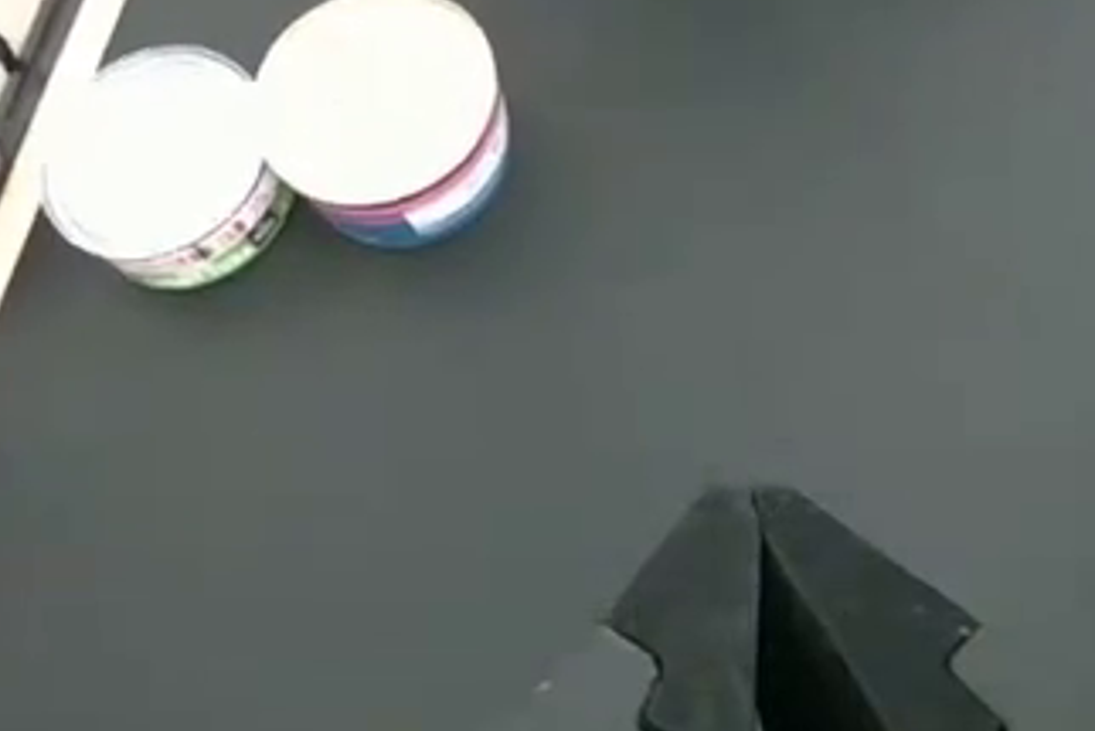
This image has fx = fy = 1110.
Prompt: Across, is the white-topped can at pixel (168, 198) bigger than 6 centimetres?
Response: yes

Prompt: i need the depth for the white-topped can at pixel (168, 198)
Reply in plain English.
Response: From where the picture was taken, the white-topped can at pixel (168, 198) is about 38.4 centimetres away.

